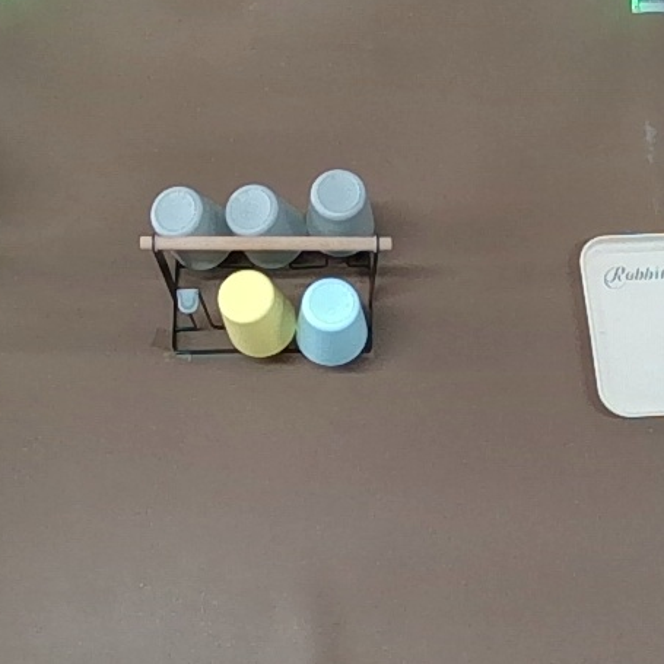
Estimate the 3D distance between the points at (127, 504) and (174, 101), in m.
0.510
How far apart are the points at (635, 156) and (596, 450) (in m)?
0.379
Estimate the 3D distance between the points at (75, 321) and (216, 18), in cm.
44.7
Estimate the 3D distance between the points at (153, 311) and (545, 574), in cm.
53.1
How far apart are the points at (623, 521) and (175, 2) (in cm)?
85.6
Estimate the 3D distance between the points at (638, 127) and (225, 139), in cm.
52.0
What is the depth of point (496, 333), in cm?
111.3
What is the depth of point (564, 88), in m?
1.219
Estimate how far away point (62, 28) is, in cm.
125.3
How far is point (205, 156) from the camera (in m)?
1.190
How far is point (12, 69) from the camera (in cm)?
123.0
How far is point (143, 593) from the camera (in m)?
1.021
